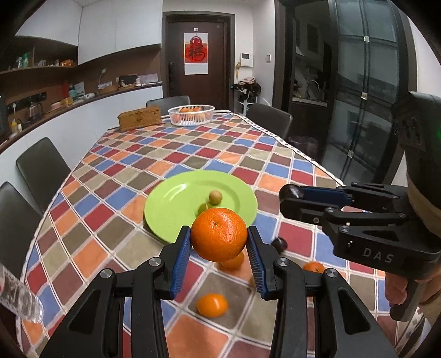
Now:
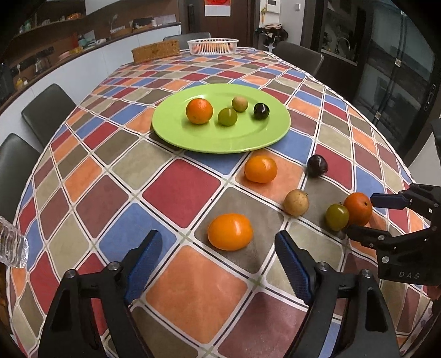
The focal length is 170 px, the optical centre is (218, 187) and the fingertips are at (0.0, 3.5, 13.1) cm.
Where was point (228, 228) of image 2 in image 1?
[211, 302]
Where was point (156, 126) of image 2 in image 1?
[149, 220]
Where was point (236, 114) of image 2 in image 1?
[212, 208]
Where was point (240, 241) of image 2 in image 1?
[219, 311]
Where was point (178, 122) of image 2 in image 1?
[166, 216]
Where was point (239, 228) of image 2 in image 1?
[218, 302]
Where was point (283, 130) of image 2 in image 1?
[251, 217]
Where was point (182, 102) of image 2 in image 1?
[167, 193]
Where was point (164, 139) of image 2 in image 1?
[156, 234]
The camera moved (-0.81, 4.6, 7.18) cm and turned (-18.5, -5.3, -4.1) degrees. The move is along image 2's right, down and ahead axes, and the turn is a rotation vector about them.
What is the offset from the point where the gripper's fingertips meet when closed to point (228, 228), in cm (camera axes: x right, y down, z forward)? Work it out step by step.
Match in image 1: (211, 302)
Lens distortion: too large to triangulate
Depth by eye ≈ 12.9 cm
Right of the camera = (x - centre x) × depth / focal length = (228 - 218) × 12.9 / 170 = 0.8 cm
Down from the camera = (y - centre y) × depth / focal length = (228 - 187) × 12.9 / 170 = 3.1 cm
From the fingertips = (right, down, depth) - fingertips = (0.8, 3.1, 12.9) - (0.0, 3.5, 13.1) = (0.8, -0.4, -0.2) cm
Would closing now pinch that exact spot? yes
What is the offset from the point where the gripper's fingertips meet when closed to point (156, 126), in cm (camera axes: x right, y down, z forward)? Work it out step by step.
Match in image 1: (149, 220)
Lens distortion: too large to triangulate
Depth by eye ≈ 22.0 cm
Right of the camera ≈ -8.8 cm
Down from the camera ≈ -8.7 cm
From the fingertips = (right, down, depth) - fingertips = (-8.8, -8.7, 22.0) - (0.0, 3.5, 13.1) = (-8.8, -12.2, 8.9) cm
Would closing now pinch that exact spot? no
